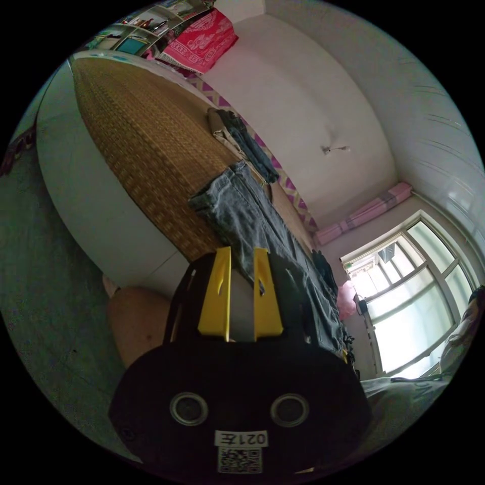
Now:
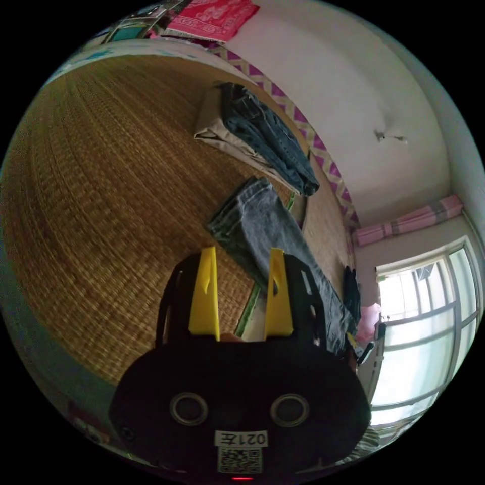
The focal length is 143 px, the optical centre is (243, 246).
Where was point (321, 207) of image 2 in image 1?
[282, 203]
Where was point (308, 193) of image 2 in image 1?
[271, 181]
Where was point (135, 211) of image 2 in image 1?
[201, 146]
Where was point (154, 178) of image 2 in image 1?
[203, 140]
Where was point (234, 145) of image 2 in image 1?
[231, 143]
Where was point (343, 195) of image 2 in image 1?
[300, 205]
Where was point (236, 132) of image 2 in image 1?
[232, 136]
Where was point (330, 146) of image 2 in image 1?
[285, 164]
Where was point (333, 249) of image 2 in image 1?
[297, 232]
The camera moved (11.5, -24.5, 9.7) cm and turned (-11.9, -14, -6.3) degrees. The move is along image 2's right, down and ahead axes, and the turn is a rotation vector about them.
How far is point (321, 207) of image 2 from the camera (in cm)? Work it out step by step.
Match in image 1: (282, 203)
Lens distortion: too large to triangulate
Estimated depth ≈ 72.5 cm
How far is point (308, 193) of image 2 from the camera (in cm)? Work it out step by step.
Match in image 1: (271, 181)
Lens distortion: too large to triangulate
Estimated depth ≈ 42.6 cm
